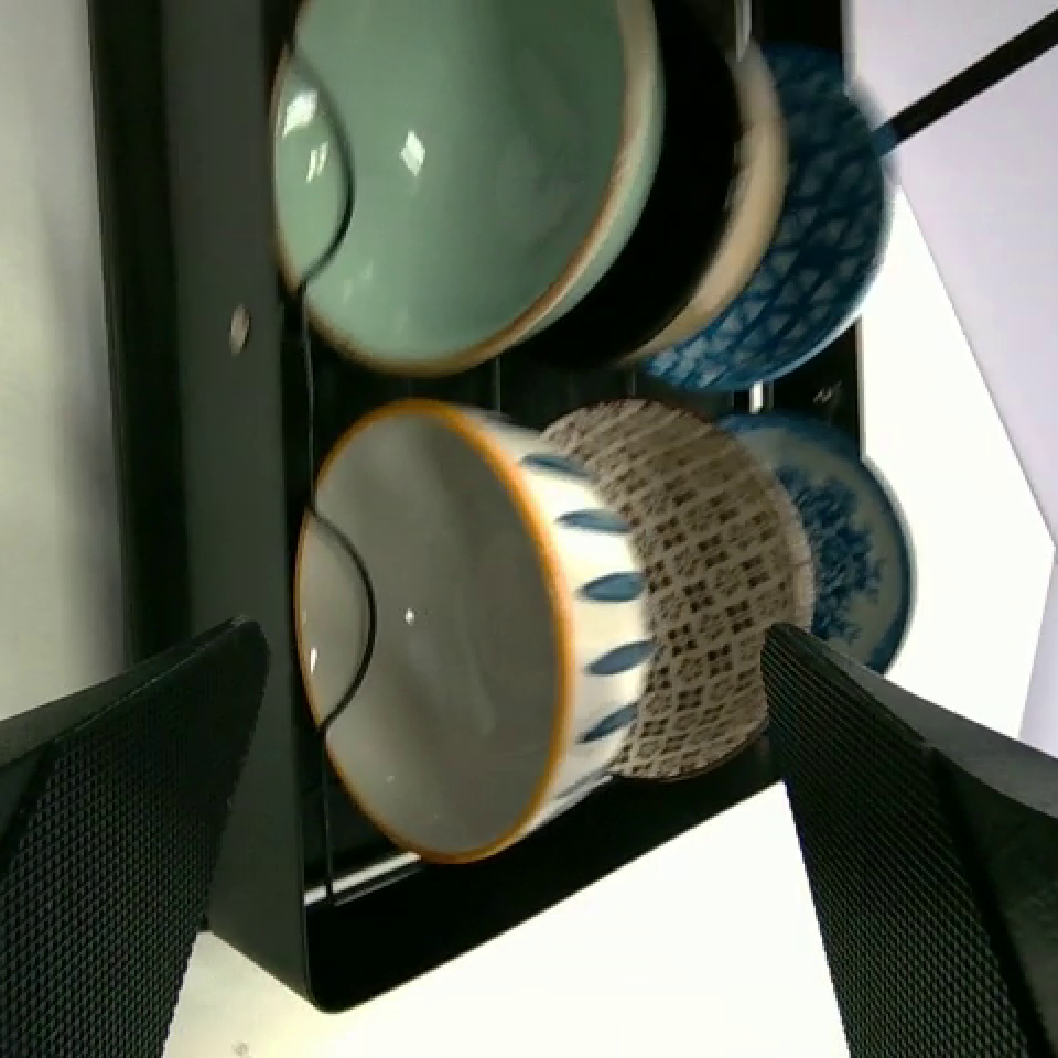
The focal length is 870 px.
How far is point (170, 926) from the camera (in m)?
0.113
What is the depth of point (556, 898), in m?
0.242
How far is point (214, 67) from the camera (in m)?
0.190
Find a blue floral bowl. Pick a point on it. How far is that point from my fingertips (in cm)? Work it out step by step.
Where the fingertips would meet: at (511, 637), depth: about 14.9 cm
Blue floral bowl: at (801, 298), depth: about 28.5 cm
Ahead = object depth - fingertip depth = 28.5 - 14.9 = 13.6 cm
Right of the fingertips: about 9.1 cm
Down from the fingertips: about -9.6 cm
Straight-line distance = sqrt(ahead^2 + right^2 + down^2) = sqrt(13.6^2 + 9.1^2 + (-9.6)^2) = 19.0 cm
